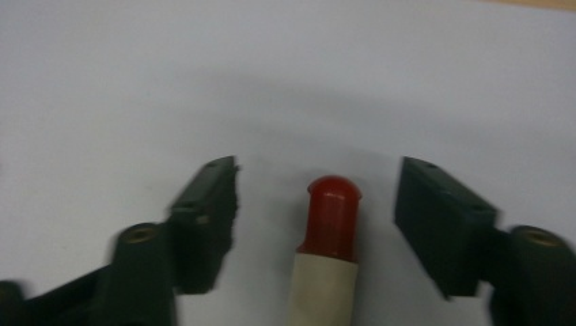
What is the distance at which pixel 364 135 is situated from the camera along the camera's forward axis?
14.3 centimetres

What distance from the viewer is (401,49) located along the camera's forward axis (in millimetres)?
160

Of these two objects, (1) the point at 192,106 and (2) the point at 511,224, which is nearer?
(2) the point at 511,224

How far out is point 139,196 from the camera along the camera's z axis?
0.14 metres

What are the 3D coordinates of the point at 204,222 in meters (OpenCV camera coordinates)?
(-0.019, 0.013, 0.067)

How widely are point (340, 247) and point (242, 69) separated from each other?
4.22 inches

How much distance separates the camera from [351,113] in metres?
0.15

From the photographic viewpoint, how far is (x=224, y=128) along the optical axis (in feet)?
0.48

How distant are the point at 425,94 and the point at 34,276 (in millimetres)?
199

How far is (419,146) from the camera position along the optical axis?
13.9 cm

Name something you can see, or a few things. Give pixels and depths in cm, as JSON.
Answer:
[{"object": "brush", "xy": [325, 250], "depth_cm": 10.2}]

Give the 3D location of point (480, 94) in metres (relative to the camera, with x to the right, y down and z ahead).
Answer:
(0.098, -0.035, 0.148)

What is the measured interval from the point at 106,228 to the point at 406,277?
0.431 feet

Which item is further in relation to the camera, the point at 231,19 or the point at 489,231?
the point at 231,19

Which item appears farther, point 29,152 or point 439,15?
point 439,15

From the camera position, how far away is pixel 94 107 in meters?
0.15

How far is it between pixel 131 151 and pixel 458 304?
160mm

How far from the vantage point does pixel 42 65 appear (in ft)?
0.55
